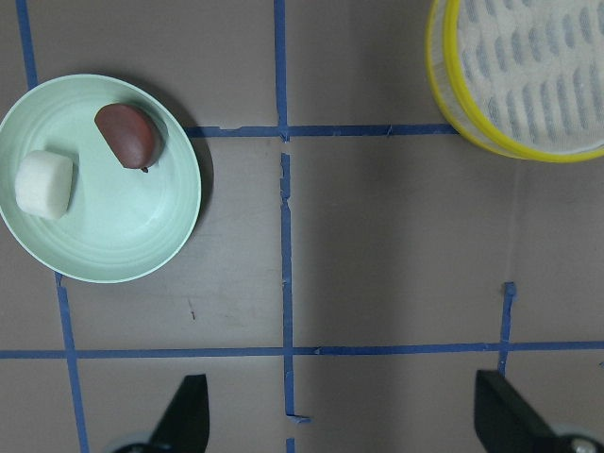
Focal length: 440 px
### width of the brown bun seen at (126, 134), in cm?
4.4 centimetres

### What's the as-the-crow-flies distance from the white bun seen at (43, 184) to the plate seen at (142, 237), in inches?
4.0 inches

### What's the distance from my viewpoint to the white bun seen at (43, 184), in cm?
40.3 centimetres

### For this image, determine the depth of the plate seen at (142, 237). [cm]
45.0 centimetres

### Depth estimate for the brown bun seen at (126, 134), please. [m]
0.392 metres

